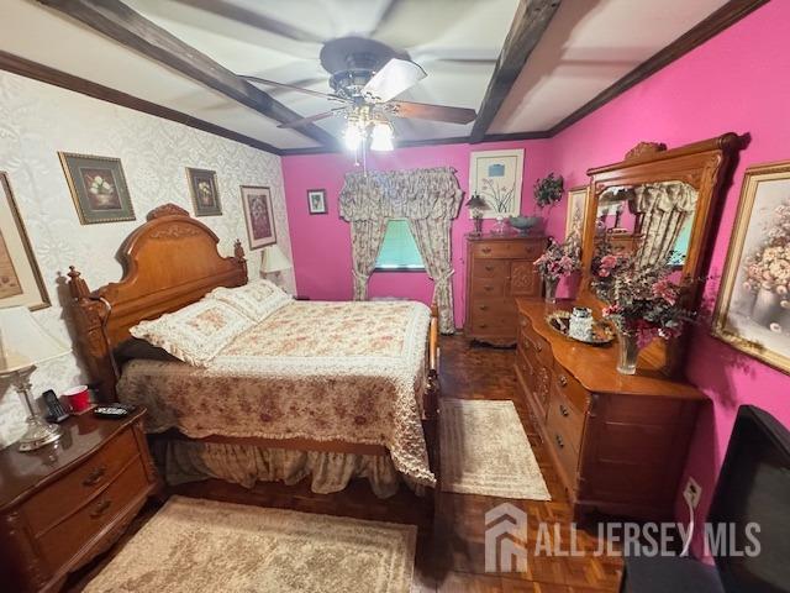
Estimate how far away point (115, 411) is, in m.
1.70
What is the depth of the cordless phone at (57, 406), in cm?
160.9
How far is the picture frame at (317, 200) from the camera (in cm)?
408.2
